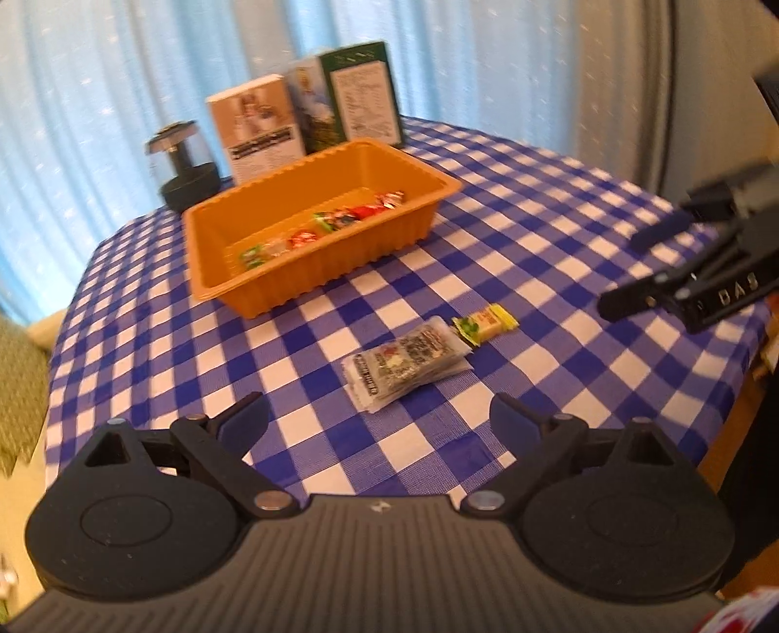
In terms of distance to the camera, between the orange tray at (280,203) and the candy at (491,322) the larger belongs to the orange tray.
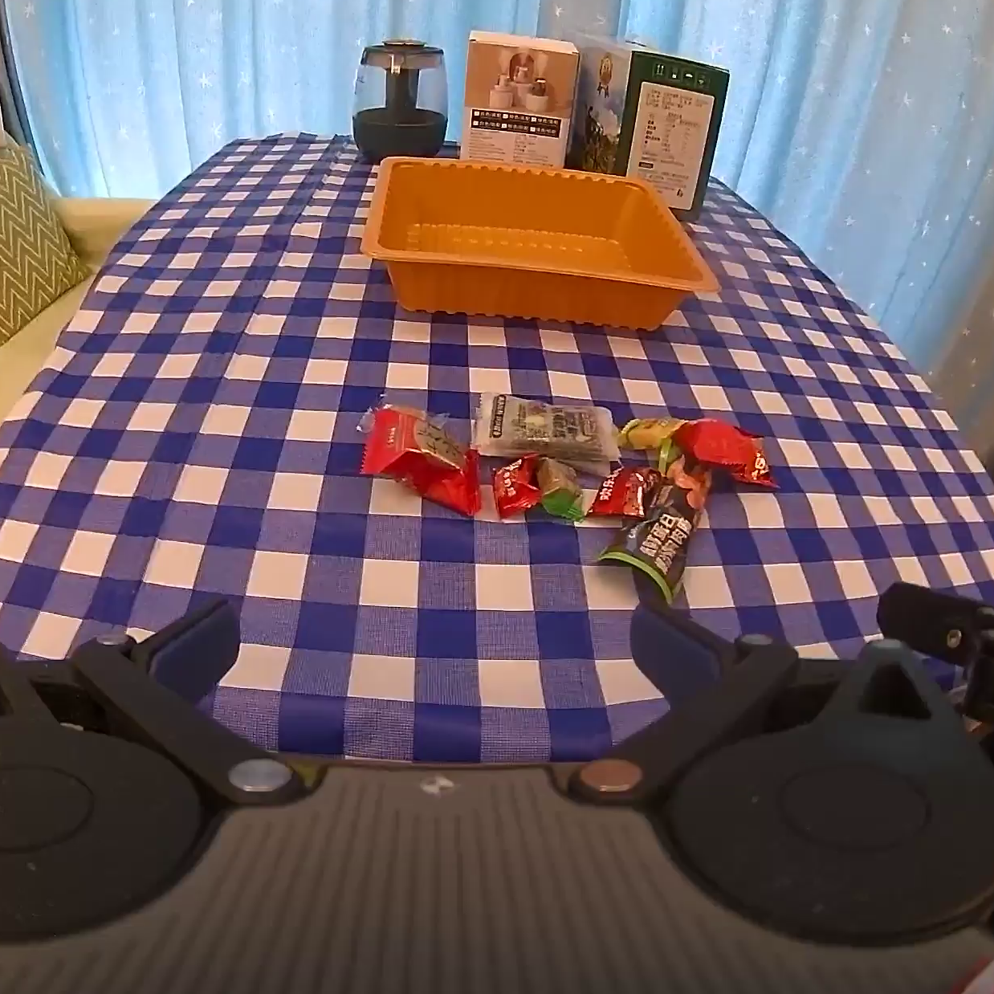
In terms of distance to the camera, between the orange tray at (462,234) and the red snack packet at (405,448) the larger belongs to the orange tray.
